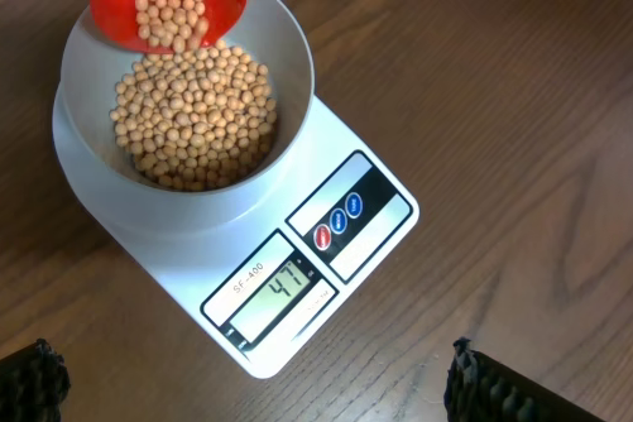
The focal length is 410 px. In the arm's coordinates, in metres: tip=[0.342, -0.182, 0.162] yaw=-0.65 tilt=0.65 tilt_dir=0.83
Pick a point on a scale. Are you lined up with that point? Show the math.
Scale: pixel (260, 250)
Spot straight below the gripper: (239, 332)
Gap right in the image ≈ 0.011 m
Gap up in the image ≈ 0.048 m
Image right, in the arm's axes = (cos(yaw), sin(yaw)) = (cos(-0.65), sin(-0.65)) = (0.796, -0.605)
Image up, in the arm's axes = (-sin(yaw), cos(yaw)) = (0.605, 0.796)
Move = gap right * image right + gap up * image up = 0.011 * (0.796, -0.605) + 0.048 * (0.605, 0.796) = (0.038, 0.032) m
Goal = tip + move = (0.342, -0.182) + (0.038, 0.032) = (0.380, -0.150) m
Length of the move = sqrt(0.038^2 + 0.032^2) = 0.050 m
Lined up (within 0.02 m)? 0.050 >= 0.02, so no
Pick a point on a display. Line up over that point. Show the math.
Display: pixel (286, 284)
Spot straight below the gripper: (239, 332)
Gap right in the image ≈ 0.028 m
Gap up in the image ≈ 0.028 m
Image right, in the arm's axes = (cos(yaw), sin(yaw)) = (cos(-0.65), sin(-0.65)) = (0.796, -0.605)
Image up, in the arm's axes = (-sin(yaw), cos(yaw)) = (0.605, 0.796)
Move = gap right * image right + gap up * image up = 0.028 * (0.796, -0.605) + 0.028 * (0.605, 0.796) = (0.039, 0.005) m
Goal = tip + move = (0.342, -0.182) + (0.039, 0.005) = (0.381, -0.177) m
Length of the move = sqrt(0.039^2 + 0.005^2) = 0.039 m
Lined up before the move (within 0.02 m)? 0.039 >= 0.02, so no
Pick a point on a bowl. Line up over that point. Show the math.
Bowl: pixel (134, 204)
Spot straight below the gripper: (239, 332)
Gap right in the image ≈ -0.053 m
Gap up in the image ≈ 0.064 m
Image right, in the arm's axes = (cos(yaw), sin(yaw)) = (cos(-0.65), sin(-0.65)) = (0.796, -0.605)
Image up, in the arm's axes = (-sin(yaw), cos(yaw)) = (0.605, 0.796)
Move = gap right * image right + gap up * image up = -0.053 * (0.796, -0.605) + 0.064 * (0.605, 0.796) = (-0.003, 0.083) m
Goal = tip + move = (0.342, -0.182) + (-0.003, 0.083) = (0.339, -0.099) m
Length of the move = sqrt((-0.003)^2 + 0.083^2) = 0.083 m
Lined up before the move (within 0.02 m)? 0.083 >= 0.02, so no
